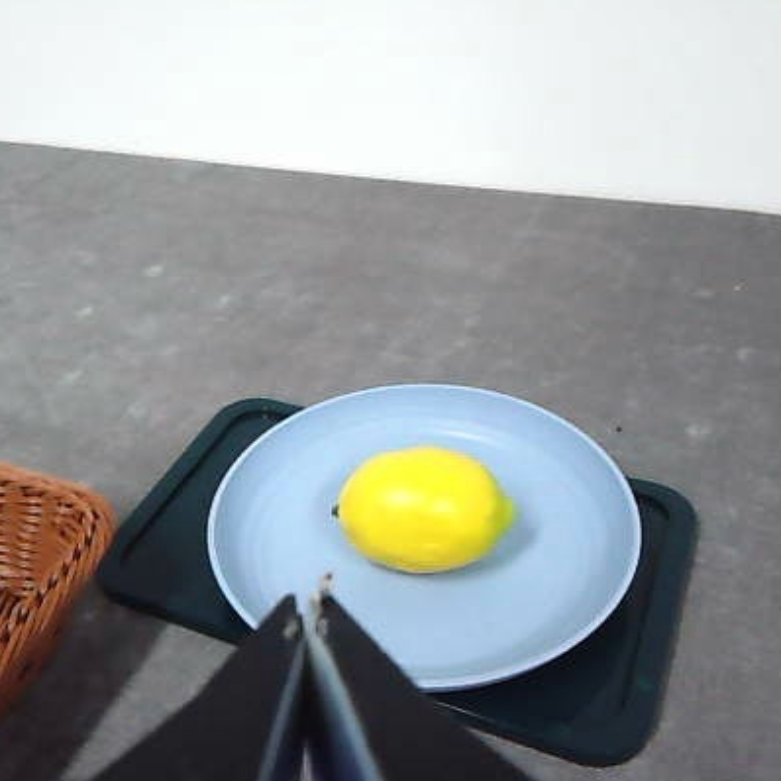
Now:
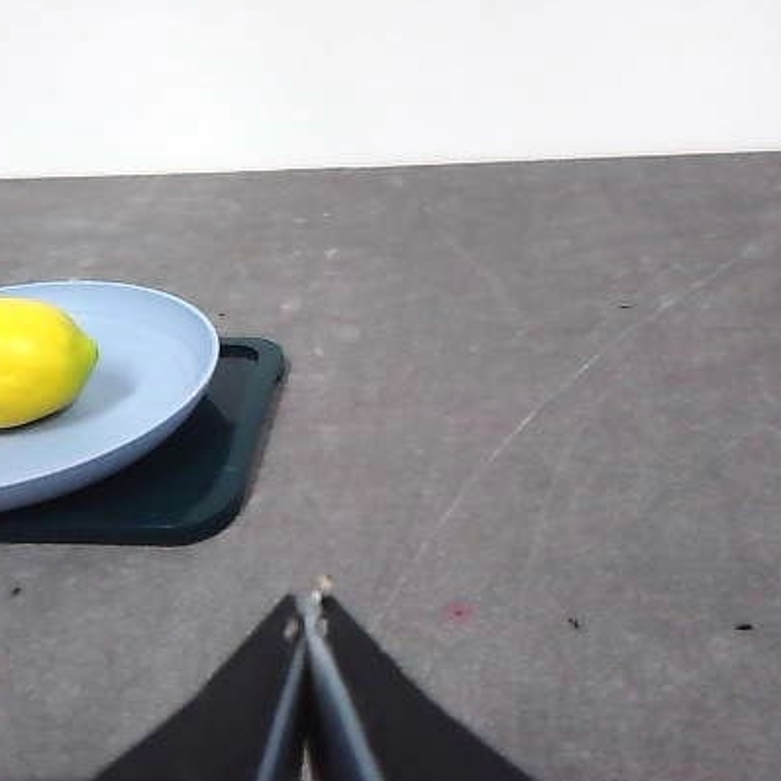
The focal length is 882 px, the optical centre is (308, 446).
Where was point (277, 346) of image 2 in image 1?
[687, 502]
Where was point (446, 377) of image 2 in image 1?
out of view
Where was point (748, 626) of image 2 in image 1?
out of view
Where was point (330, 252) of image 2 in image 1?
[743, 352]
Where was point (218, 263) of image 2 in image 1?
[613, 348]
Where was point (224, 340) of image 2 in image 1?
[627, 480]
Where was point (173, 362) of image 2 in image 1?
[578, 510]
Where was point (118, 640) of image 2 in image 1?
out of view
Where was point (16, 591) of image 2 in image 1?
hidden
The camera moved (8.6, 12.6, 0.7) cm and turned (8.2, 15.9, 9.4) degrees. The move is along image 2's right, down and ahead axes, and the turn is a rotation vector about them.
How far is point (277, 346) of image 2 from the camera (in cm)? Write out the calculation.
Match in image 1: (687, 502)
Lens distortion: small
Without the rotation = (687, 502) rotated by (-8.2, -15.9, -9.4) degrees = (439, 582)
Parallax in y = 582 - 346 = 236 px
Pixels from centre = 582 - 446 = 136 px
Depth = (focal length * move down - pixels from centre * move ahead) / parallax = (882 * 12.6 - 136 * 0.7) / 236 = (11113.2 - 95.2) / 236 = 11018 / 236 = 46.7 cm
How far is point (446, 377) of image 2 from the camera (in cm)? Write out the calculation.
Match in image 1: out of view, so can't triangulate
Depth by eye: about 44.0 cm
